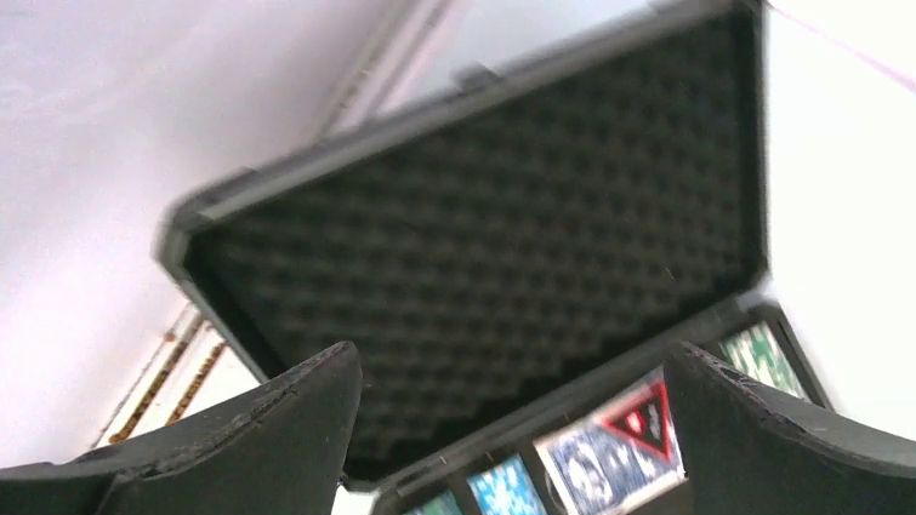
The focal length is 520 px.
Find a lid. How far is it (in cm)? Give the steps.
Pixel: (494, 236)
Edge pixels: (243, 358), (761, 136)
Span in the image = √((761 − 243)² + (358 − 136)²) = 564 px
Actual span ≈ 33.0 cm
Distance from the camera = focal length × actual span / span in the image = 520 × 33.0 / 564 = 30.4 cm
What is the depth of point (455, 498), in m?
0.346
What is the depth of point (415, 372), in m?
0.338
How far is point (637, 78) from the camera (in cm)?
28.6
